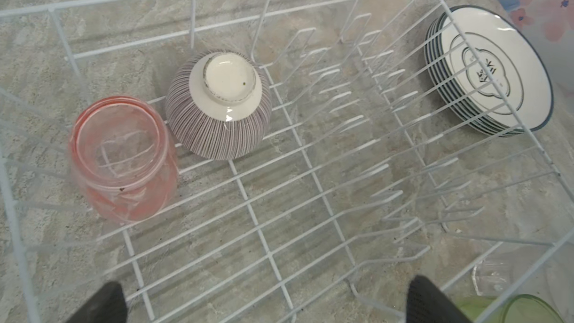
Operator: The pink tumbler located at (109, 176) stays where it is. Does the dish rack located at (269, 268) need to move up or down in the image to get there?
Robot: up
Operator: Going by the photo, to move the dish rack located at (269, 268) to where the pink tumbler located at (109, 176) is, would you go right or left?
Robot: left
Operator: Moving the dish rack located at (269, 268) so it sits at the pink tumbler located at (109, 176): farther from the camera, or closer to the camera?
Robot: closer
